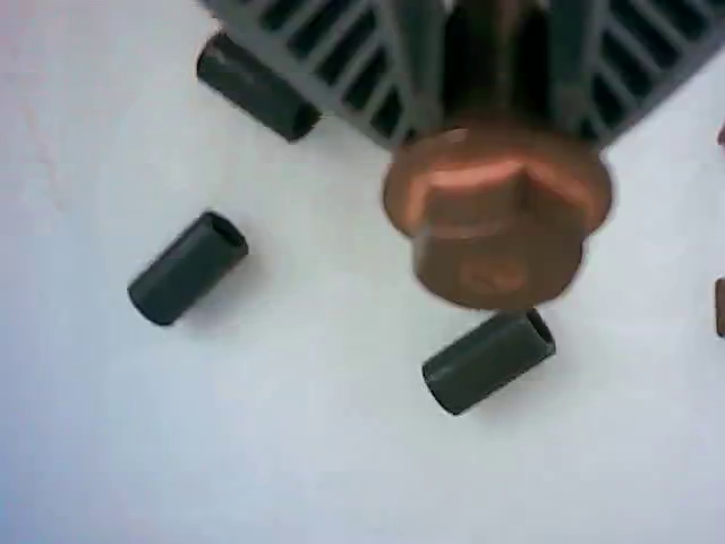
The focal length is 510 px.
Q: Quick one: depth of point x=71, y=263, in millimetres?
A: I'd estimate 286 mm.
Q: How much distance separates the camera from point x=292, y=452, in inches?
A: I'd say 12 in.
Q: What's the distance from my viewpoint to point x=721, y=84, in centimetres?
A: 36 cm or so.
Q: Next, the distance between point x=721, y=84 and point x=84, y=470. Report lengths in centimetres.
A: I get 47 cm.
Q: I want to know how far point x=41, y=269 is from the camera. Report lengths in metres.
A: Point x=41, y=269 sits about 0.28 m away.
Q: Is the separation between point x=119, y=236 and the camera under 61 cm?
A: yes
